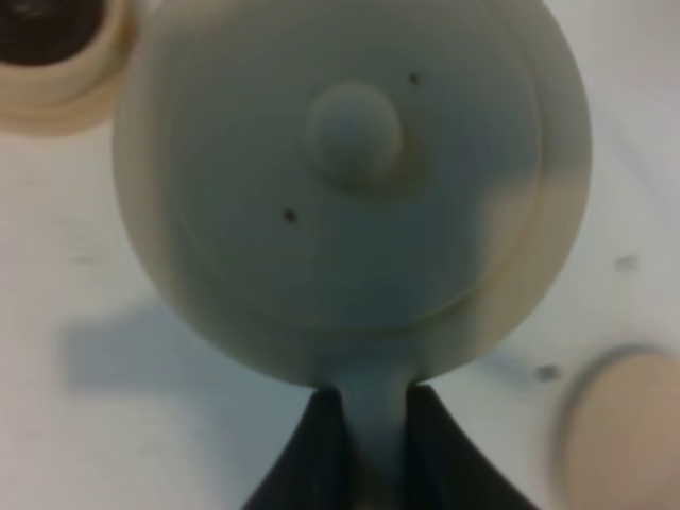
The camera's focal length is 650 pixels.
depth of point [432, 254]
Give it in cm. approx. 14.3 centimetres
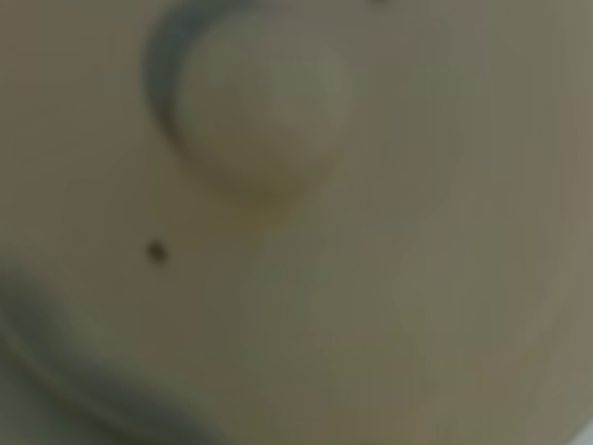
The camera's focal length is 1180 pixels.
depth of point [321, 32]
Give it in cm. approx. 14.7 centimetres
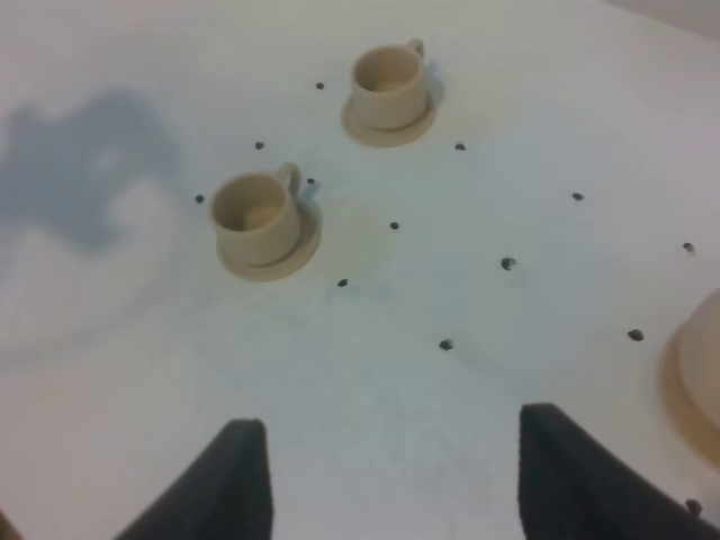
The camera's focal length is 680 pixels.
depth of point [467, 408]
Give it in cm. approx. 39.3 centimetres
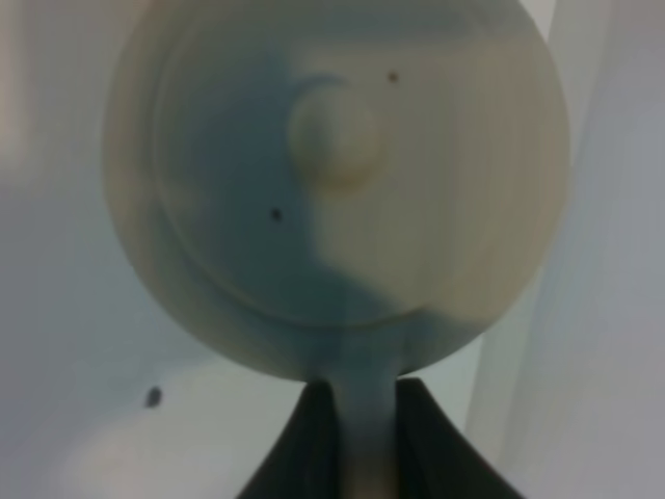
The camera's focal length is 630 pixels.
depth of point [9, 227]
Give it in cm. approx. 16.2 centimetres
